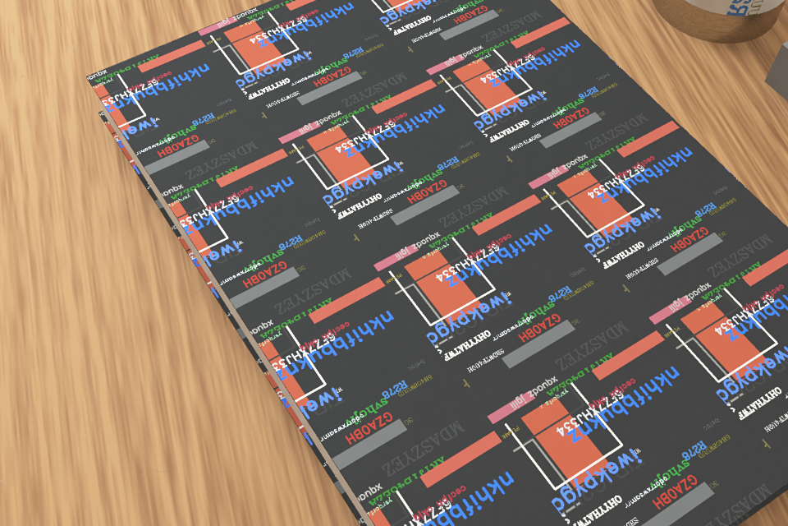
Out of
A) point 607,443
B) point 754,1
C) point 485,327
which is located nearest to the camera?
point 607,443

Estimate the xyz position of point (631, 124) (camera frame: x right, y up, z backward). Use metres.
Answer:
(0.084, 0.049, -0.348)

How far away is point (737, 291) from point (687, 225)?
28mm

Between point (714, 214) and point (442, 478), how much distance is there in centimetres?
13.2

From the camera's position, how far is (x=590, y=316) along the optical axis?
0.997 ft

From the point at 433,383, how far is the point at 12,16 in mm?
242

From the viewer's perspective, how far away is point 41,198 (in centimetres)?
34.9

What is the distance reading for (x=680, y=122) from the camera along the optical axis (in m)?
0.376

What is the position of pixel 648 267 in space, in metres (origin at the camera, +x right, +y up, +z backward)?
(0.082, -0.001, -0.314)

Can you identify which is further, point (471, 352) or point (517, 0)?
point (517, 0)

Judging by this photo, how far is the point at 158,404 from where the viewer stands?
0.306 m

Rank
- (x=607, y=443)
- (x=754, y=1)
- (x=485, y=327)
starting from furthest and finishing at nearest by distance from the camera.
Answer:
(x=754, y=1), (x=485, y=327), (x=607, y=443)

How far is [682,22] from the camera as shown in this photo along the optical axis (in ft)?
1.310

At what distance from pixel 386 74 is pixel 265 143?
5.4 centimetres

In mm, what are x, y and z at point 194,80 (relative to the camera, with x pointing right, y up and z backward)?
(-72, 66, -355)

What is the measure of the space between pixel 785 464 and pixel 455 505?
0.313 feet

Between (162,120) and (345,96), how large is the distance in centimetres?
6.5

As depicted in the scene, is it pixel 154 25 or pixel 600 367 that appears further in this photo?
pixel 154 25

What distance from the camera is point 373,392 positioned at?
0.288 meters

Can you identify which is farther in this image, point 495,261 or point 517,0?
point 517,0

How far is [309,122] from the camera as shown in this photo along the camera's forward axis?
0.345m

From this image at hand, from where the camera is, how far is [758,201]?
1.082 feet

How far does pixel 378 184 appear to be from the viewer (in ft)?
1.084
